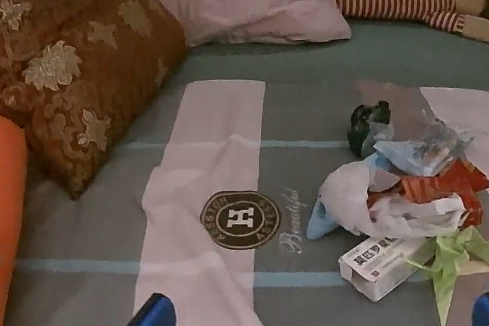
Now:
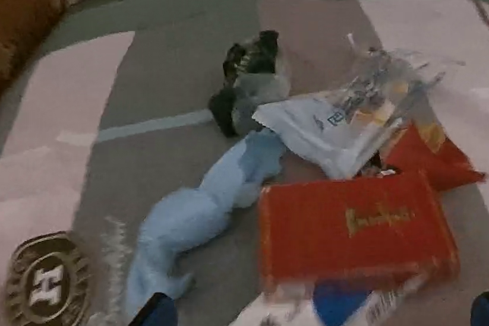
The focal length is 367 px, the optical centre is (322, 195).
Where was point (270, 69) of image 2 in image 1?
[386, 122]
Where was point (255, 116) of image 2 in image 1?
[375, 146]
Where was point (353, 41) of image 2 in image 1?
[425, 114]
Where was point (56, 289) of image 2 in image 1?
[250, 219]
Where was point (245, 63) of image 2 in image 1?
[372, 116]
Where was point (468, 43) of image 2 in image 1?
out of view
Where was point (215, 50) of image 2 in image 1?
[335, 107]
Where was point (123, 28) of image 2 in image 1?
[253, 77]
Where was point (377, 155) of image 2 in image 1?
[442, 173]
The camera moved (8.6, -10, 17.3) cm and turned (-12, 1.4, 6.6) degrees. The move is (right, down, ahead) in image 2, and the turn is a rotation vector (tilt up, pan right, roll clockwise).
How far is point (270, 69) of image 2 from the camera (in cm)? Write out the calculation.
Same point in image 1: (386, 122)
Lens distortion: too large to triangulate
Depth ≈ 22.7 cm
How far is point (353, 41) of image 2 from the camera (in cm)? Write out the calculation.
Same point in image 1: (425, 114)
Lens distortion: too large to triangulate
Depth ≈ 33.3 cm
